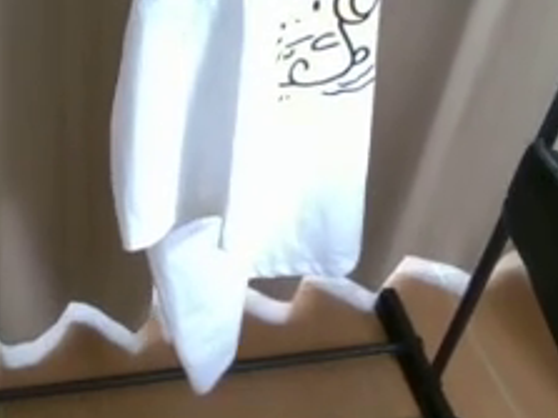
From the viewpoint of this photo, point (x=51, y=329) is 139.3 centimetres away.
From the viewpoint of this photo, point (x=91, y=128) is 109.6 centimetres away.
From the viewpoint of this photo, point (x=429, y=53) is 120.0 centimetres away.
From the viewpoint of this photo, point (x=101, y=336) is 141.3 centimetres away.
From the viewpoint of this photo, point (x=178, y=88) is 59.9 centimetres away.
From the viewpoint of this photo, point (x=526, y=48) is 128.2 centimetres away.
